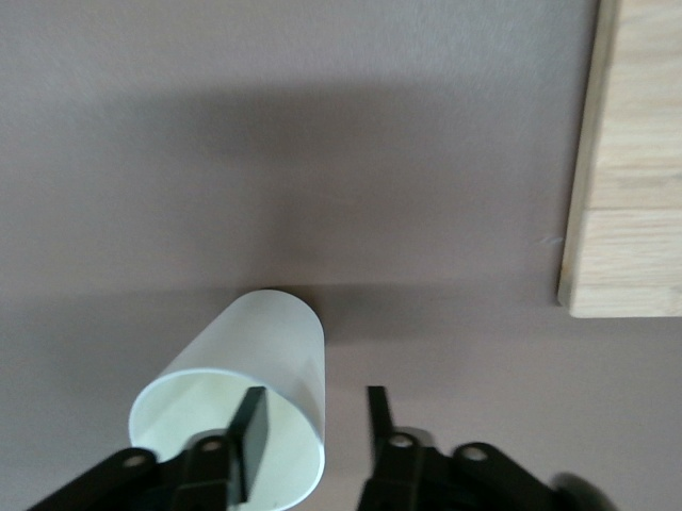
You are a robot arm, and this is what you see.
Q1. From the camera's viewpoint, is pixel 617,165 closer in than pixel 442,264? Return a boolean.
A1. true

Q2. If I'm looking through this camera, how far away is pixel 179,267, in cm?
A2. approximately 21.3 centimetres

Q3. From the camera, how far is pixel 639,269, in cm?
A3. approximately 18.2 centimetres

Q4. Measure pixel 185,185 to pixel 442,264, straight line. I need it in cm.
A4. approximately 12.9 centimetres

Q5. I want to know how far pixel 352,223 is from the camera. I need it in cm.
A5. approximately 19.7 centimetres

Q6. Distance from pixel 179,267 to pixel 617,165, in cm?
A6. approximately 20.6 centimetres

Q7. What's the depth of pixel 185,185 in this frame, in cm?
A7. approximately 19.6 centimetres

